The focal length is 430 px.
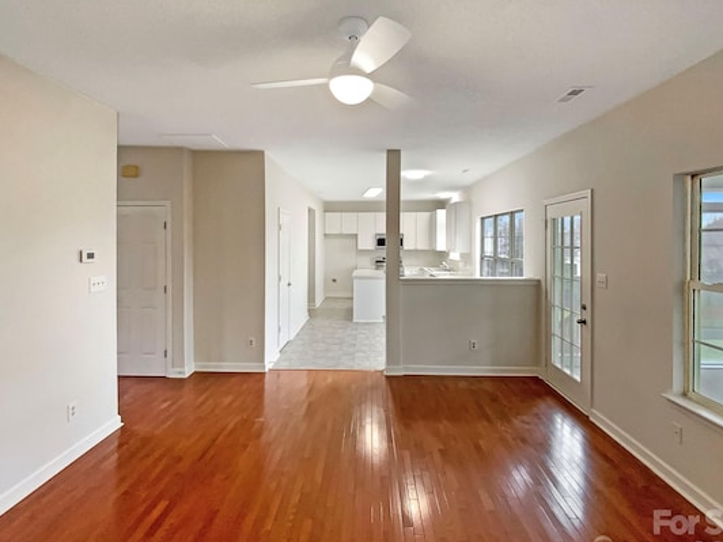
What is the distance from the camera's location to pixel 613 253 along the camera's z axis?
3.35 meters

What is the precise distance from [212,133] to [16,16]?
83.0 inches

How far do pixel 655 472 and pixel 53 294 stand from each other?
406 cm

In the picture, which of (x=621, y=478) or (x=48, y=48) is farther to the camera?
(x=621, y=478)

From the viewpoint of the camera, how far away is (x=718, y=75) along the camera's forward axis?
2.30 meters

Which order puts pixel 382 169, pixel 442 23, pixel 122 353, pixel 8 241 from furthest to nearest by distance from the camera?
pixel 382 169 → pixel 122 353 → pixel 8 241 → pixel 442 23

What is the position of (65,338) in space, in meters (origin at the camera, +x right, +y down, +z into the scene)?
(-2.01, 0.46, 2.91)

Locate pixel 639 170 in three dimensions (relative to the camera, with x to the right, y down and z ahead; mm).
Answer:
(1940, -705, 2994)

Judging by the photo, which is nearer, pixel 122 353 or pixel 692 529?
pixel 692 529

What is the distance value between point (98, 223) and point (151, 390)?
6.47 ft

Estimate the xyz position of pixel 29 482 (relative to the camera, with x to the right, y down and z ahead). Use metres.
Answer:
(-1.98, 1.26, 2.57)

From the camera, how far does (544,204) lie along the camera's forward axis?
464 centimetres

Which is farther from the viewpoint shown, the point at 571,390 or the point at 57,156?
the point at 571,390

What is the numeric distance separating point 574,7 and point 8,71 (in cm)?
300

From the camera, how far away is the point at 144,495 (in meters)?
2.54

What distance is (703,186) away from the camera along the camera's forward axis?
2592mm

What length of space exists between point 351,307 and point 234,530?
24.5 ft

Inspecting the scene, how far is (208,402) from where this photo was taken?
4042 mm

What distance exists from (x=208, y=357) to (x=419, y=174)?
150 inches

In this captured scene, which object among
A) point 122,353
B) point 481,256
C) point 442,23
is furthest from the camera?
point 481,256

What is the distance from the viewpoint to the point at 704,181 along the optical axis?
2576 millimetres

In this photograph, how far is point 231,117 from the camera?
11.6 feet

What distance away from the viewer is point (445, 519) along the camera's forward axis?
90.9 inches
